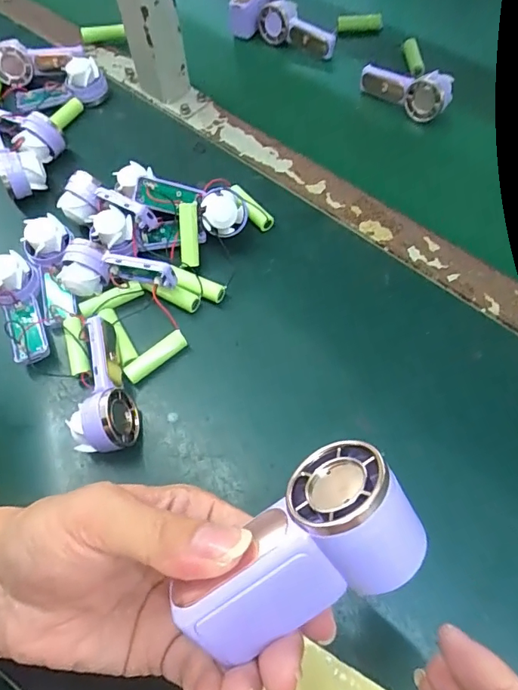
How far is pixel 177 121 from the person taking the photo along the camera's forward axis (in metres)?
0.486

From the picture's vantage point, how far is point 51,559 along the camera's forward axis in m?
0.181

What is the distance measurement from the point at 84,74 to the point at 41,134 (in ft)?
0.273

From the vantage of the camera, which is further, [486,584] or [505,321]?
[505,321]

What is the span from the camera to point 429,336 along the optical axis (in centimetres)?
36.1

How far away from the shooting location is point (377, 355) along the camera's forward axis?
356 mm

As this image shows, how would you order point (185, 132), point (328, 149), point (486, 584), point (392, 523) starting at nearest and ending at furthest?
point (392, 523) → point (486, 584) → point (185, 132) → point (328, 149)

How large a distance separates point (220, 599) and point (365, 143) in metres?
0.486

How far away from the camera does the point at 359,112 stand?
1.685 ft

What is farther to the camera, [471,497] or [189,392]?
[189,392]

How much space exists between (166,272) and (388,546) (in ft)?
0.841

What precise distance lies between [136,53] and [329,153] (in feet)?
0.783

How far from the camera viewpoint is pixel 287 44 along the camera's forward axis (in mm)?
545

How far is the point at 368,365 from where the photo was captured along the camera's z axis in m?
0.353

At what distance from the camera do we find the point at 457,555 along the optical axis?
0.283 m

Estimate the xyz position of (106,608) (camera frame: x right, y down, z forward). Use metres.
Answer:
(-0.068, 0.117, 0.210)

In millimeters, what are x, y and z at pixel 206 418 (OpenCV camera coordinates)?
(-37, 52, 339)

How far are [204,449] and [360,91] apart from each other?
407mm

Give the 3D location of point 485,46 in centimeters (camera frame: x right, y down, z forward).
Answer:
(28.3, -37.3, 59.4)

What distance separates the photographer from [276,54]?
55.8cm

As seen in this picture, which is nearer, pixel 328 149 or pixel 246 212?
pixel 246 212

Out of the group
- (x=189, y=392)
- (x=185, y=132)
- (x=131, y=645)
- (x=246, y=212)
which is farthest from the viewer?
(x=185, y=132)
